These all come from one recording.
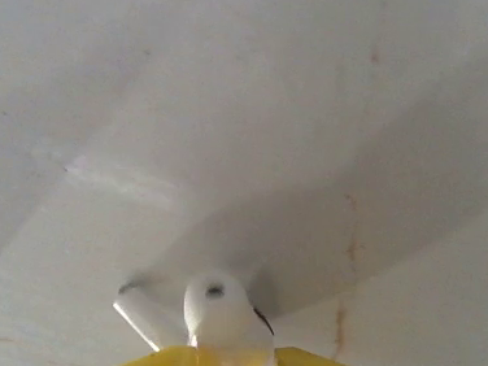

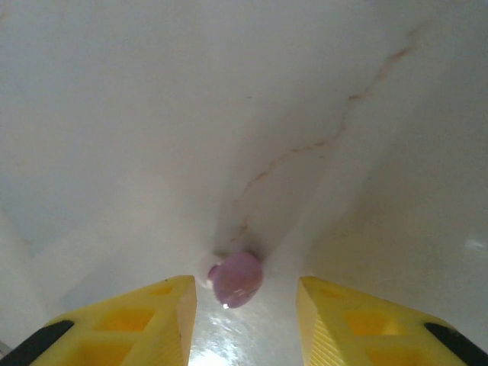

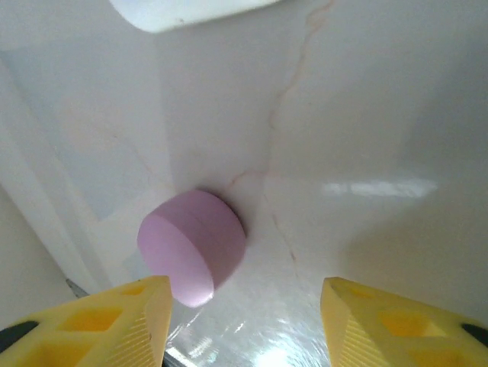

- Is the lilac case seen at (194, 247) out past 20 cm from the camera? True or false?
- False
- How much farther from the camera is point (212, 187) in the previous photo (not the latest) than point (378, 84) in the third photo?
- 3.4 cm
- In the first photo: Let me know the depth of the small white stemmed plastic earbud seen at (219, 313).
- About 9.1 cm
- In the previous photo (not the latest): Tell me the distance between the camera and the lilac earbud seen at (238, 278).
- About 9.4 cm
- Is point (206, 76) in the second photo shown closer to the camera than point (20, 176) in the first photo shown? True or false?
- True
